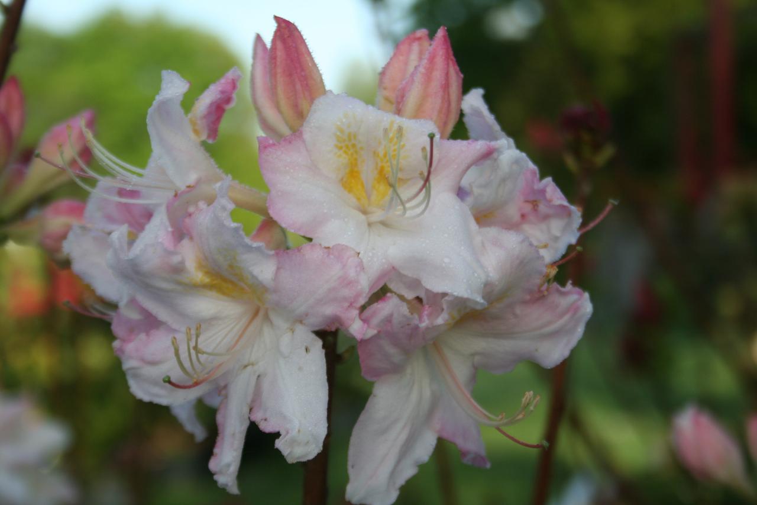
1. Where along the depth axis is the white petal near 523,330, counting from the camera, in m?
Approx. 0.33 m
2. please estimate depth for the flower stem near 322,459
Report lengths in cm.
Approx. 32 cm
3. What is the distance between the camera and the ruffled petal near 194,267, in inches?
Approx. 13 in
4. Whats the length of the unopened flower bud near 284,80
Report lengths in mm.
Approx. 31 mm
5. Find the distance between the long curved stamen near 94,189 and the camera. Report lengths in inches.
Approx. 14 in
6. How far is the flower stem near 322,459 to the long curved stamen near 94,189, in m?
Approx. 0.10 m
